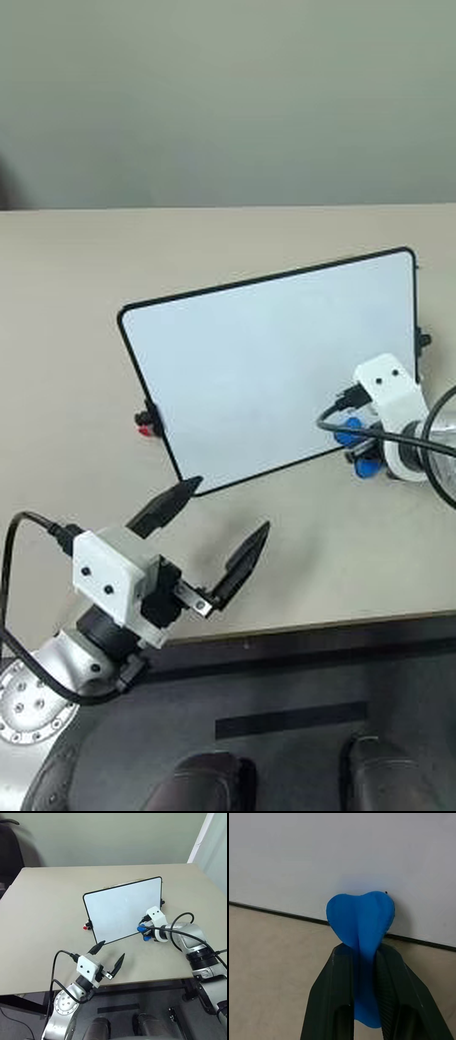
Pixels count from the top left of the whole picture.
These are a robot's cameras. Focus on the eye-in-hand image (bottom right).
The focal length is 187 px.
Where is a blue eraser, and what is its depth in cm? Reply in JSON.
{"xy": [360, 923], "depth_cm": 9.2}
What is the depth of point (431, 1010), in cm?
6.0
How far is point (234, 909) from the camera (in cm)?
13.4
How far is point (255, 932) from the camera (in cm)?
13.0
